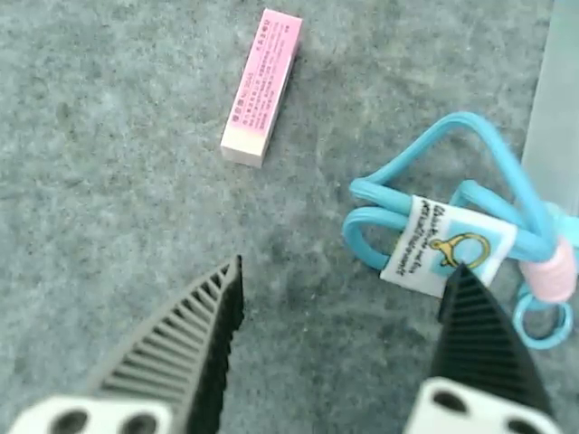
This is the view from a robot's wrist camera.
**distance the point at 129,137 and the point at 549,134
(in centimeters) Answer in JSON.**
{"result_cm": 15.9}

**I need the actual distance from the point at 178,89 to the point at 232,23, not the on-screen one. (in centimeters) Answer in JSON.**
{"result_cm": 3.6}

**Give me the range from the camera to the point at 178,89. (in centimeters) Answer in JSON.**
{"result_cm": 15.9}

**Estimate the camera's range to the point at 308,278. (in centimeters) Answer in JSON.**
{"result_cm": 14.5}

